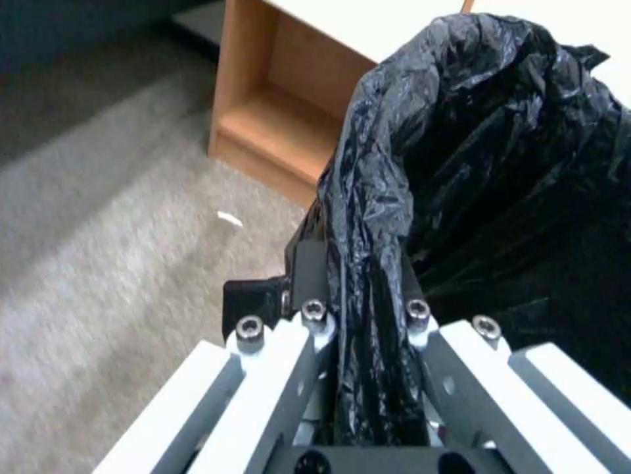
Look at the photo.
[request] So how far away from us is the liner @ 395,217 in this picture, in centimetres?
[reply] That's 11.0 centimetres.
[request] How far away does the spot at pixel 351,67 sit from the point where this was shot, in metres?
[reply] 0.857 metres.
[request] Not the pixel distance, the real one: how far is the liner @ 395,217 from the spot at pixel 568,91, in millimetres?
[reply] Around 132 millimetres, point to point.
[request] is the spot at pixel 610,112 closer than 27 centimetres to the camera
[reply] yes
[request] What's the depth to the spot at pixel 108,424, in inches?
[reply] 14.1 inches.
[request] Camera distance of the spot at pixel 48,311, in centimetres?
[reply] About 40.6 centimetres from the camera.
